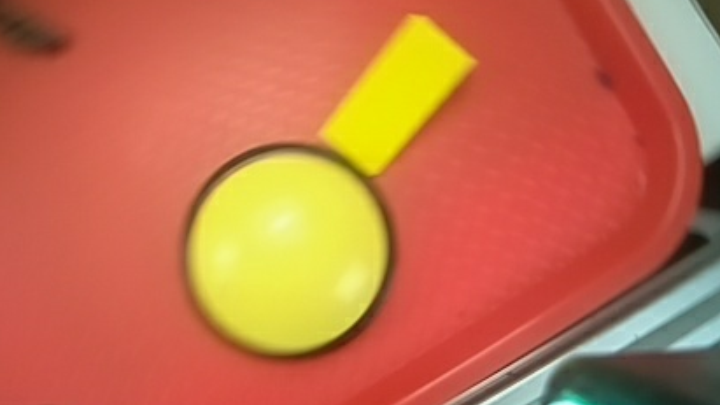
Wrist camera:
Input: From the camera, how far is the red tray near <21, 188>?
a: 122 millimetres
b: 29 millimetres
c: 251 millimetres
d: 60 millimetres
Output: c: 251 millimetres
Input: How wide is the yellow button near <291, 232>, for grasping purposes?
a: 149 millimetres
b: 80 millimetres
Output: b: 80 millimetres
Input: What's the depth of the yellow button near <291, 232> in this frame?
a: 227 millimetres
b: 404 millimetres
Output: a: 227 millimetres
